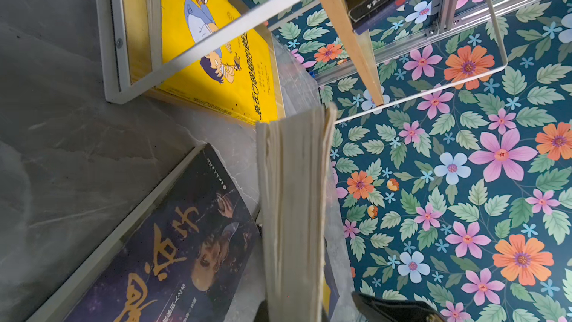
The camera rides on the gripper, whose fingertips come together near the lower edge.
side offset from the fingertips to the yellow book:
left 2.9 inches
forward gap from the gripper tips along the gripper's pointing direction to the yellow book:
10.4 inches
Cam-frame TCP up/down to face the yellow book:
up
